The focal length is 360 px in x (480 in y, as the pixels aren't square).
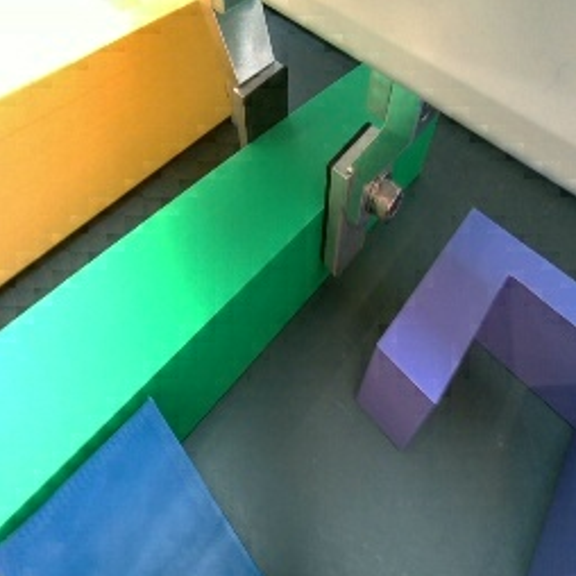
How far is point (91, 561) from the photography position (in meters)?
0.068

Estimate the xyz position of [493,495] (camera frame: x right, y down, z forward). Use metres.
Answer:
(0.068, 0.051, 0.117)

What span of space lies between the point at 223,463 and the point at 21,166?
10.7 cm

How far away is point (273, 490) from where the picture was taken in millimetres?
112

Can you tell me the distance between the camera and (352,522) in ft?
0.360

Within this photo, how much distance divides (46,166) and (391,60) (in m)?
0.128

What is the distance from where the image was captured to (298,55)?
244 millimetres

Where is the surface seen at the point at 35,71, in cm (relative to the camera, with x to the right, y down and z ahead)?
(-8.6, -5.5, 11.7)

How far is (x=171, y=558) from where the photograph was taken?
2.74 inches

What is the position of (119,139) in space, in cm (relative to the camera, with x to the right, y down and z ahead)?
(-7.3, -4.8, 15.0)

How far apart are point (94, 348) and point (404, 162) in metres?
0.148

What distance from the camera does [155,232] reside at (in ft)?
0.395

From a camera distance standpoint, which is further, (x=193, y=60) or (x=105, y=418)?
(x=193, y=60)

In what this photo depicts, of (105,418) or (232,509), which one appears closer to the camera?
(105,418)

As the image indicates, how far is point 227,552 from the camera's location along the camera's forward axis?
0.233 feet

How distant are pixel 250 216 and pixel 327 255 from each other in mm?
34

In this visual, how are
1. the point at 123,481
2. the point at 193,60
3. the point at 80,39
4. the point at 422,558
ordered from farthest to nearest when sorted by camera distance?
1. the point at 193,60
2. the point at 80,39
3. the point at 422,558
4. the point at 123,481

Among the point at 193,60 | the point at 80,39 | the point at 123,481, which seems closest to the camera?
the point at 123,481

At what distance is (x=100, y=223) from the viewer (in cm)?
15.9

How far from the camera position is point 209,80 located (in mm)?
176

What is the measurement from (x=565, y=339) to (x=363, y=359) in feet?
0.217

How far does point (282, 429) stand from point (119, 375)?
0.055 m

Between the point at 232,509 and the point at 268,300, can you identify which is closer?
the point at 232,509
